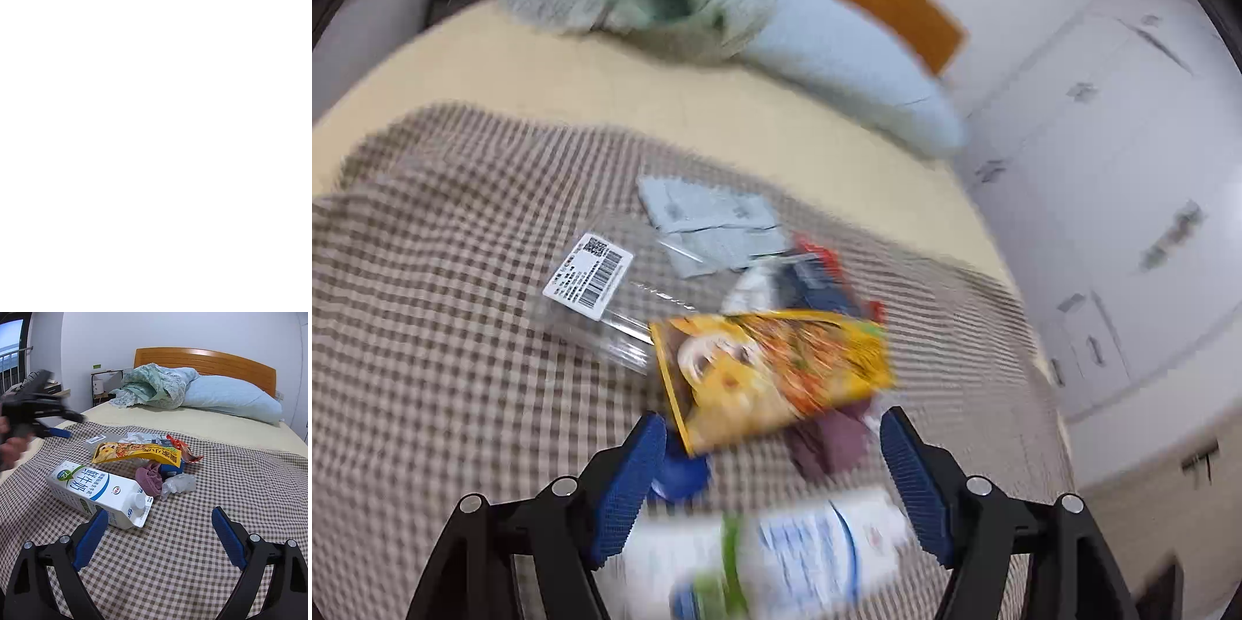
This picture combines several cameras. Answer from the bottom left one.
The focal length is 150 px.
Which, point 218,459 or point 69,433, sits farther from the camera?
point 218,459

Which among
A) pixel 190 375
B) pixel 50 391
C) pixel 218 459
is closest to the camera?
pixel 218 459

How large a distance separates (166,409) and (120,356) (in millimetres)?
1279

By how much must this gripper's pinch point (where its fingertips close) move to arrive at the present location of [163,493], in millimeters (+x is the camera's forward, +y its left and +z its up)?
(199, -16, -23)

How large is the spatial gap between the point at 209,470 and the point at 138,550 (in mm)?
302

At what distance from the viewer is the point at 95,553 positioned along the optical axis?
0.208 metres

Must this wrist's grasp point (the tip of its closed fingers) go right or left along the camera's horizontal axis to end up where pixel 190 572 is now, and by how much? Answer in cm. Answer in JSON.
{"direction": "right", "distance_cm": 5.2}

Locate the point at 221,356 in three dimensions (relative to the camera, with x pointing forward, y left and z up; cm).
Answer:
(114.4, -73.0, 123.6)

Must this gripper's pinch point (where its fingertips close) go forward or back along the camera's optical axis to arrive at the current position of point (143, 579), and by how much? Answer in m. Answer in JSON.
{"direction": "forward", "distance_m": 0.050}

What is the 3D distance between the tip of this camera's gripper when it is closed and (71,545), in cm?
8.4

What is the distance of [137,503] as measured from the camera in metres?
0.238

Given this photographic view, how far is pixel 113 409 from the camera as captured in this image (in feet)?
3.087

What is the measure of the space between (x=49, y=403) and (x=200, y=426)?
67.7cm

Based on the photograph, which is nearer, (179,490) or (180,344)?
(179,490)

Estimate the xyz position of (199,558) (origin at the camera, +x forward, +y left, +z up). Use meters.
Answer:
(0.207, -0.078, -0.162)

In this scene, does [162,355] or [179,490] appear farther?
[162,355]

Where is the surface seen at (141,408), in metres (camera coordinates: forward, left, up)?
(0.952, 0.087, 0.399)

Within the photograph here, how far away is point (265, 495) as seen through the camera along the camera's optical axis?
315 mm

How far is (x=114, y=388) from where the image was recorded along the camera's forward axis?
1657mm

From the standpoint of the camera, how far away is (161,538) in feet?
0.796

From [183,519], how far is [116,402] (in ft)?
3.327

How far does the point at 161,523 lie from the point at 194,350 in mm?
1753

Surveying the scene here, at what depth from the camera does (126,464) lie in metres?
0.417

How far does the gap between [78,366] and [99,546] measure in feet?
6.084

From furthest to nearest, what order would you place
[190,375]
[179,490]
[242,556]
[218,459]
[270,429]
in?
1. [190,375]
2. [270,429]
3. [218,459]
4. [179,490]
5. [242,556]

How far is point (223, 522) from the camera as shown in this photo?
89 mm

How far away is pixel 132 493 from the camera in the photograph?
0.244 meters
